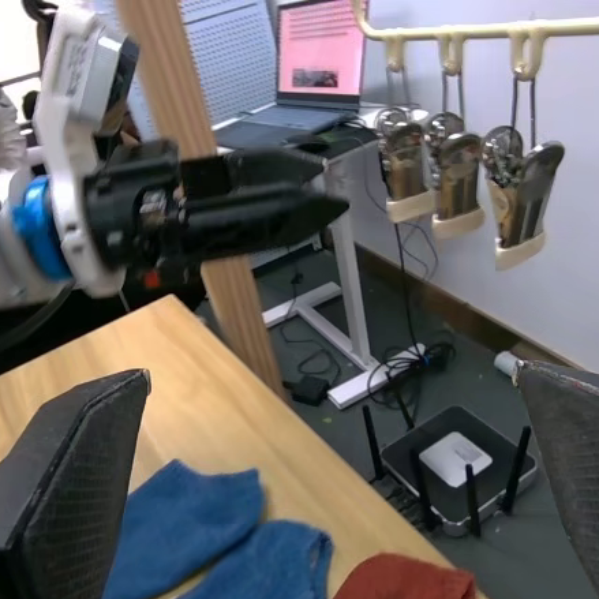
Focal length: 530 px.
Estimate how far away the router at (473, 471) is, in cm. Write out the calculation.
Real size ≈ 29.3 cm
Edge pixels: (375, 471), (536, 471)
Apparent size = 536 - 375 = 161 px
Distance from the camera = focal length * real size / apparent size = 530 * 29.3 / 161 = 96.5 cm
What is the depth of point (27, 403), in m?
0.494
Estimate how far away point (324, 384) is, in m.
1.277
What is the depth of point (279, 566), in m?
0.298
